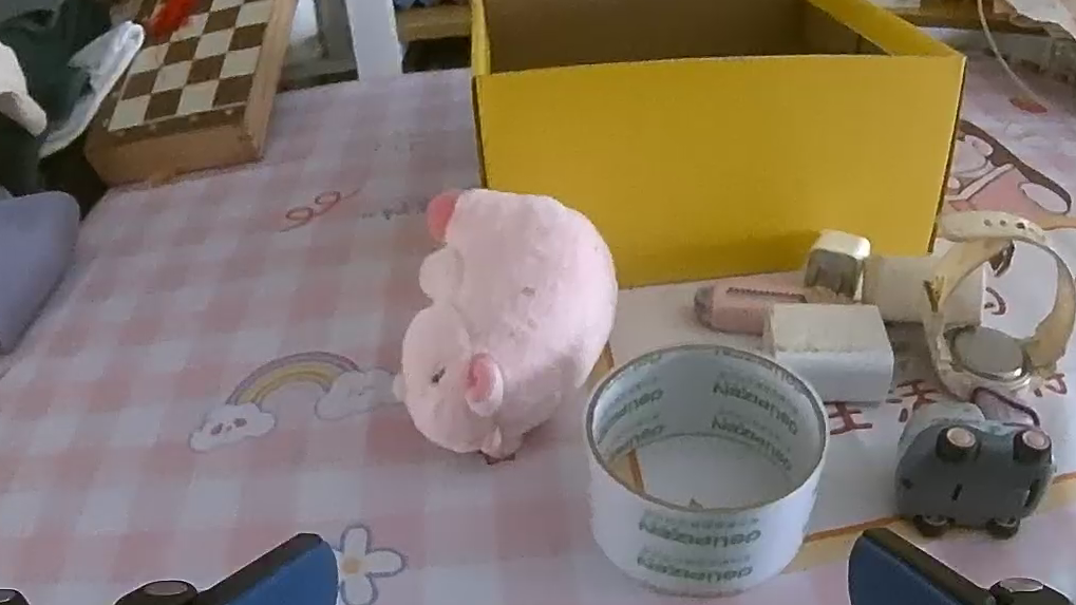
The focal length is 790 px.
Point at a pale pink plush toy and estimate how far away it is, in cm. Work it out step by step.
Pixel: (520, 280)
Edge pixels: (484, 454), (534, 196)
Apparent size = sqrt((534 - 484)^2 + (454 - 196)^2) = 263 px
Physical size: about 10.2 cm
Depth = focal length * physical size / apparent size = 790 * 10.2 / 263 = 30.6 cm
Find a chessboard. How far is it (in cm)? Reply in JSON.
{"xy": [191, 104], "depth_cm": 51.7}
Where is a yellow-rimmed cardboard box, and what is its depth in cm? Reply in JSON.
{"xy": [725, 117], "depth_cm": 34.2}
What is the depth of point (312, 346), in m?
0.368
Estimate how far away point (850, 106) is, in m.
0.346
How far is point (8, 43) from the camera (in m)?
0.470
